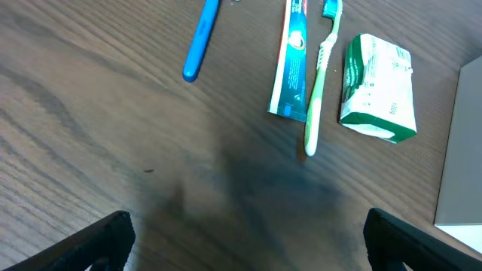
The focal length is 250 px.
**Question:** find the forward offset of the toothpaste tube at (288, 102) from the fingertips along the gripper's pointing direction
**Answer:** 0.120 m.

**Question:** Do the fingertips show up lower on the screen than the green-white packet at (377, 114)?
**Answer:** Yes.

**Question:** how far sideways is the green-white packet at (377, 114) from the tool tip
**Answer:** 0.103 m right.

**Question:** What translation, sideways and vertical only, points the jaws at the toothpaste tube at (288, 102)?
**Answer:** 0.038 m right; 0.009 m up.

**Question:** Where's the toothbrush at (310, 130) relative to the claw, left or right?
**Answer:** Right.

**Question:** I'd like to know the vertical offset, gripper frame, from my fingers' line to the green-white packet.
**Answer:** 0.006 m up.

